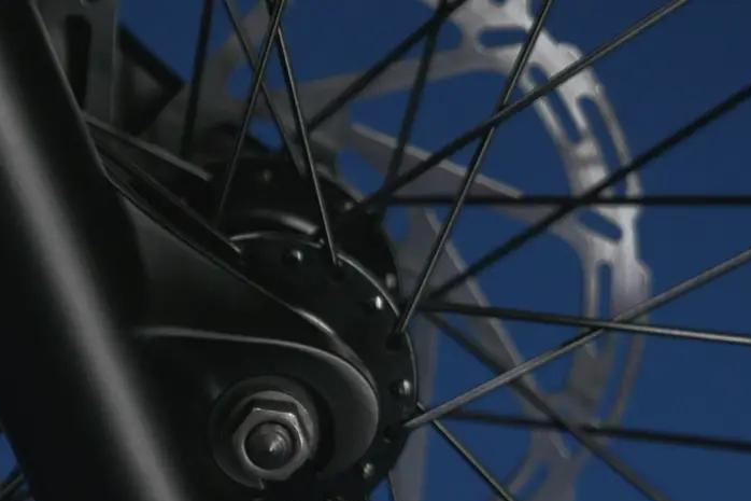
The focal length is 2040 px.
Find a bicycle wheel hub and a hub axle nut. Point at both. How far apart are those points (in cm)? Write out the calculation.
Bicycle wheel hub: at (342, 309), depth: about 40.8 cm
Hub axle nut: at (273, 436), depth: about 38.3 cm
Difference across the image: about 2.8 cm
Depth difference = 40.8 - 38.3 = 2.5 cm
Total distance = sqrt(difference across the image^2 + depth difference^2) = sqrt(2.8^2 + 2.5^2) = 3.8 cm
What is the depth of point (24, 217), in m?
0.360
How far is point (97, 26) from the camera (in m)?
0.479
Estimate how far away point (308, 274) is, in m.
0.407
